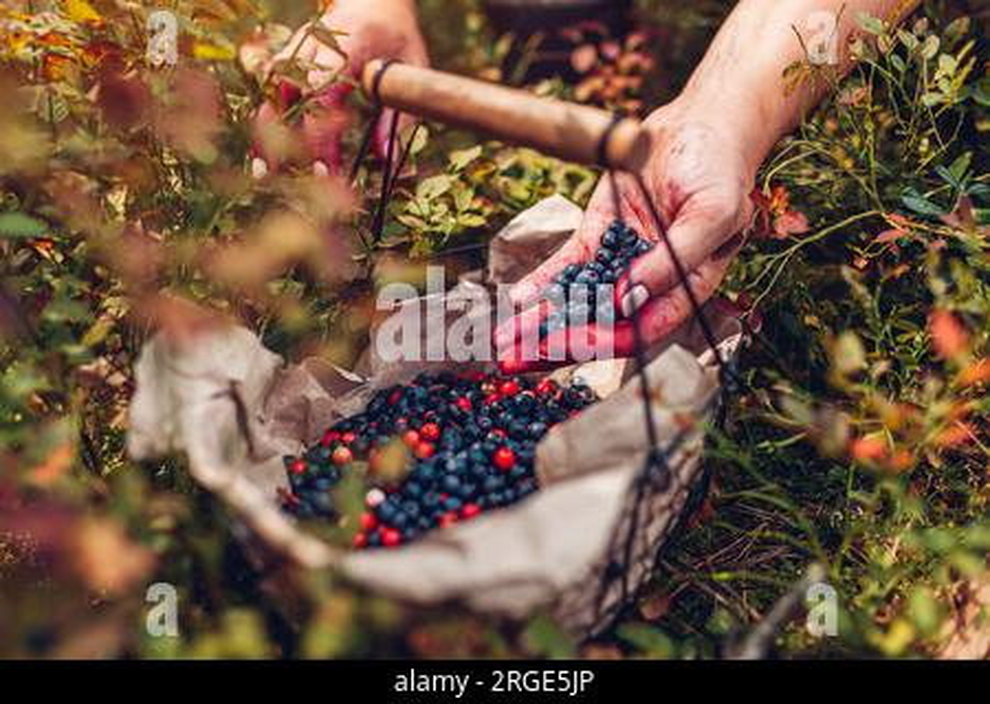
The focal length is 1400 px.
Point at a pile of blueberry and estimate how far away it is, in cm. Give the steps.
Location: (438, 449)
Endpoints: (282, 504), (595, 399)
Span in the image = √((595 - 282)² + (504 - 399)²) = 330 px
True span ≈ 18.9 cm
Depth = focal length × true span / span in the image = 1400 × 18.9 / 330 = 80.2 cm
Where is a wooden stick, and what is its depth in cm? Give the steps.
Location: (511, 115)
Endpoints: (364, 75), (647, 150)
Span in the image = √((647 - 364)² + (150 - 75)²) = 293 px
True span ≈ 14.9 cm
Depth = focal length × true span / span in the image = 1400 × 14.9 / 293 = 71.2 cm
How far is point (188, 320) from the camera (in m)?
0.726
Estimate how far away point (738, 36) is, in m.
0.951
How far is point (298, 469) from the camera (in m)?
0.780
